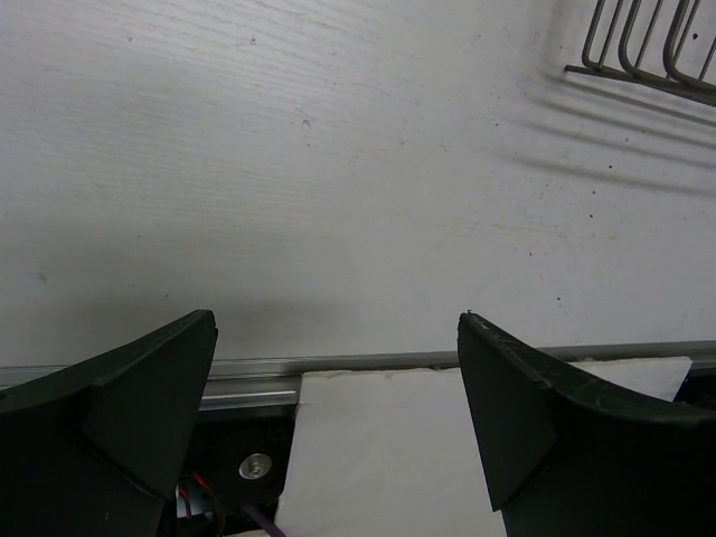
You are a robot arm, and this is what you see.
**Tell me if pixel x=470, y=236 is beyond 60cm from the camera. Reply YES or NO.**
NO

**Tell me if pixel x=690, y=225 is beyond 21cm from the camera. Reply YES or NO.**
YES

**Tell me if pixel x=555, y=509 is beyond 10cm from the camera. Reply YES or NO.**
NO

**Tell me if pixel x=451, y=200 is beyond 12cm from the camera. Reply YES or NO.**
YES

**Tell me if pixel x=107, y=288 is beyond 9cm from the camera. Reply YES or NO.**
YES

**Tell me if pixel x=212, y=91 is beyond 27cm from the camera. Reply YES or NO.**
NO

